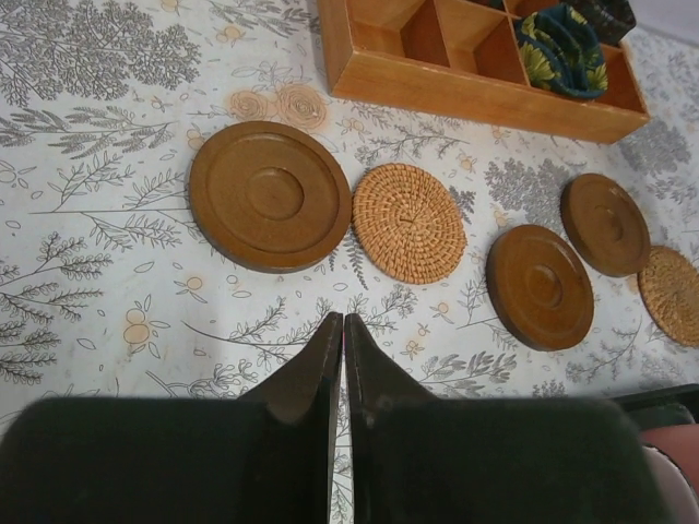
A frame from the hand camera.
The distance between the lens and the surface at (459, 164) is 14.7 in.
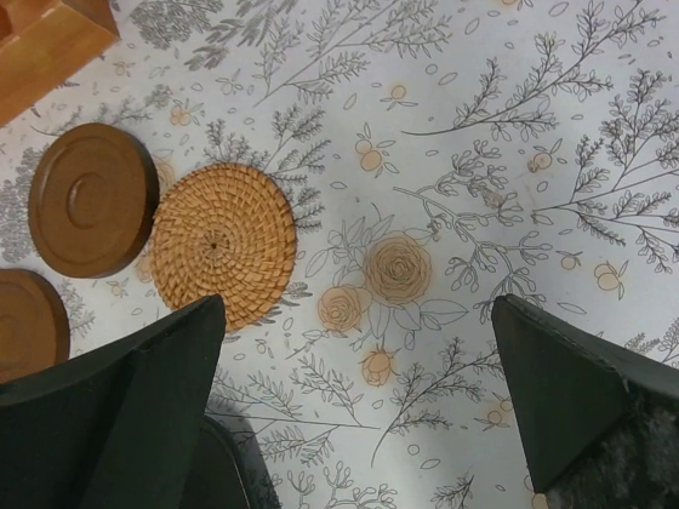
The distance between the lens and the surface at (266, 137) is 11.8 in.
